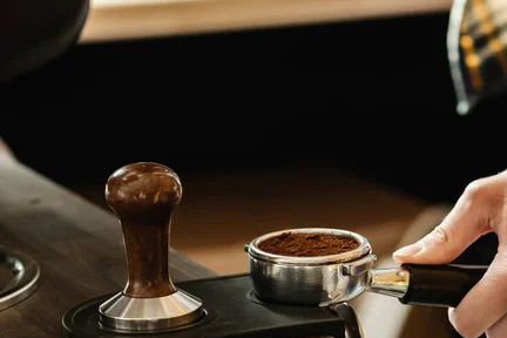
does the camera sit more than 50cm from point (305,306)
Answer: Yes
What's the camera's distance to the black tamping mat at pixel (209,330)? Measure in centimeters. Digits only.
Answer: 90
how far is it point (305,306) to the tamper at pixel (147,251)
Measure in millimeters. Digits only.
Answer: 98
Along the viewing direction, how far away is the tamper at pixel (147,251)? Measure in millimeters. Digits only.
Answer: 918
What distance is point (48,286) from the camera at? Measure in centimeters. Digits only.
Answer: 101
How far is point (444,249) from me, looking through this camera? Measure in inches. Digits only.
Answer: 39
